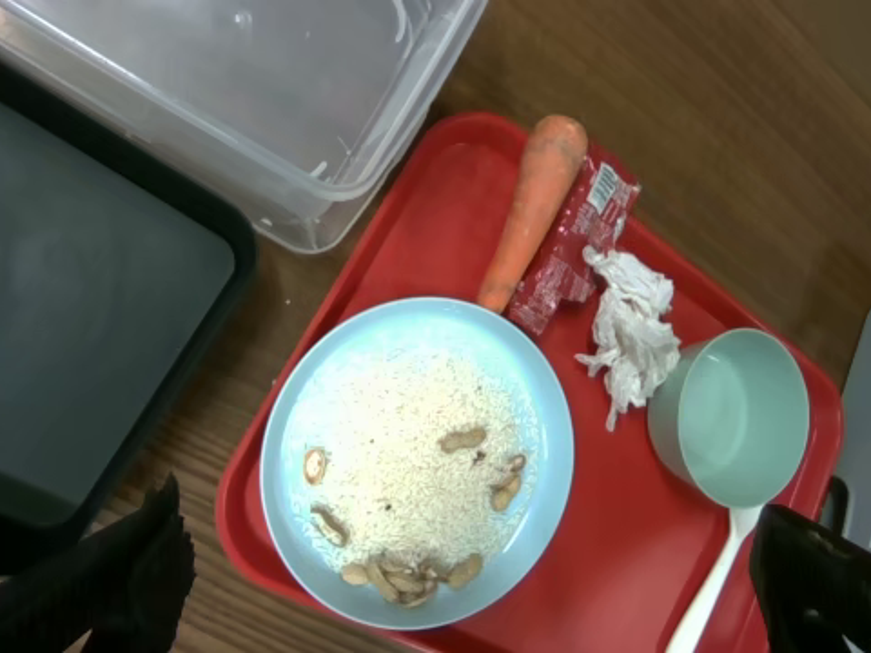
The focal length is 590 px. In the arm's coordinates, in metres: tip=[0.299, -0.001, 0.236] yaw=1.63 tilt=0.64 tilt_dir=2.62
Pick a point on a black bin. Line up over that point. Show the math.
Black bin: pixel (37, 345)
Spot straight below the gripper: (299, 415)
Offset right in the image ≈ -0.123 m
Offset up in the image ≈ 0.034 m
Image right, in the arm's axes = (cos(yaw), sin(yaw)) = (cos(1.63), sin(1.63)) = (-0.059, 0.998)
Image up, in the arm's axes = (-sin(yaw), cos(yaw)) = (-0.998, -0.059)
Move = offset right × image right + offset up × image up = -0.123 × (-0.059, 0.998) + 0.034 × (-0.998, -0.059) = (-0.027, -0.125) m
Goal = tip + move = (0.299, -0.001) + (-0.027, -0.125) = (0.272, -0.126) m
Distance to move = √((-0.027)² + (-0.125)²) = 0.128 m
Lined up before the move (within 0.02 m)? 0.128 ≥ 0.02, so no
